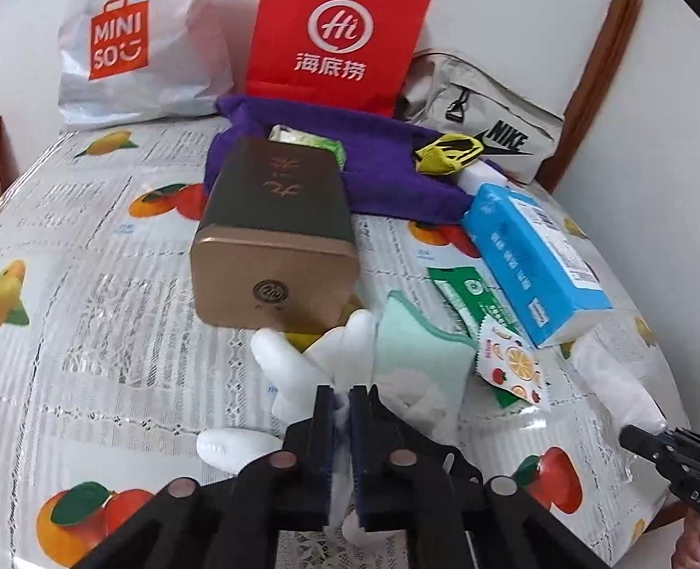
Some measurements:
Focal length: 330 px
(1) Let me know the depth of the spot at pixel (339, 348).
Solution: Roughly 16.6 cm.
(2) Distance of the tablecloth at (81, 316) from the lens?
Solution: About 14.3 cm from the camera.
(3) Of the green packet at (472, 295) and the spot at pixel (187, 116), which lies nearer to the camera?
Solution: It's the green packet at (472, 295).
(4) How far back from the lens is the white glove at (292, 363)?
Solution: The depth is 14.3 cm.
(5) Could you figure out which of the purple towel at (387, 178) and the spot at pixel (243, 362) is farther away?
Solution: The purple towel at (387, 178) is more distant.
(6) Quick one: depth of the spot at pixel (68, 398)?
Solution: It's 11.0 cm away.
